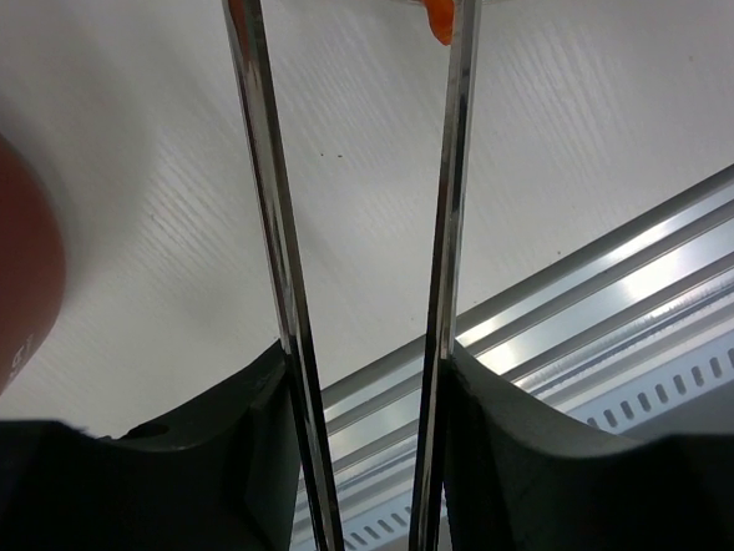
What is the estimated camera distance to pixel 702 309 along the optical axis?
0.265 metres

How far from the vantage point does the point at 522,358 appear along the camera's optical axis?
0.274 metres

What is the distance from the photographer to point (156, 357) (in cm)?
25.7

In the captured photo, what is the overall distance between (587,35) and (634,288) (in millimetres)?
132

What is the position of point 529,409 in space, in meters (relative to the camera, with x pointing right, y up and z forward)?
(0.028, -0.024, 0.085)

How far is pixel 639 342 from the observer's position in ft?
0.891

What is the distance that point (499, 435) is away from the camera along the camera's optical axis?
71mm

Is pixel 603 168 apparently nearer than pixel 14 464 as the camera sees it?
No

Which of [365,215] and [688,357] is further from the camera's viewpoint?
[688,357]

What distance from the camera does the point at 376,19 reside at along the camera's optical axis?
0.618 feet

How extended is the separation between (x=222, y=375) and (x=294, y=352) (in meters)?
0.160

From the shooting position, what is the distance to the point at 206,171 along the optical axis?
0.212 meters

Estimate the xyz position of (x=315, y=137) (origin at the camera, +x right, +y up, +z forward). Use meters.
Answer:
(-0.022, 0.059, 0.208)

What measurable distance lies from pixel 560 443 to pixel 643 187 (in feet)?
0.678

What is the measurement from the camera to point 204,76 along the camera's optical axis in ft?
0.635

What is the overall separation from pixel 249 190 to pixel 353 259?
59mm

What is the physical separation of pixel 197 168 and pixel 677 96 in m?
0.212

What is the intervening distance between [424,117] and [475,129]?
23 mm

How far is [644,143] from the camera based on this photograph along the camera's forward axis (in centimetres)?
22.1

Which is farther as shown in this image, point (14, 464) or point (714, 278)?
point (714, 278)

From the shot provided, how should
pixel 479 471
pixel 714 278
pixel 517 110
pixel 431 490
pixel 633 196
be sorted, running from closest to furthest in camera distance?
1. pixel 479 471
2. pixel 431 490
3. pixel 517 110
4. pixel 633 196
5. pixel 714 278

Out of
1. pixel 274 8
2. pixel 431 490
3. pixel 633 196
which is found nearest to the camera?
pixel 431 490

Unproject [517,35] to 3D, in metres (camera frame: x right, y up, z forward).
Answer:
(0.061, 0.097, 0.195)
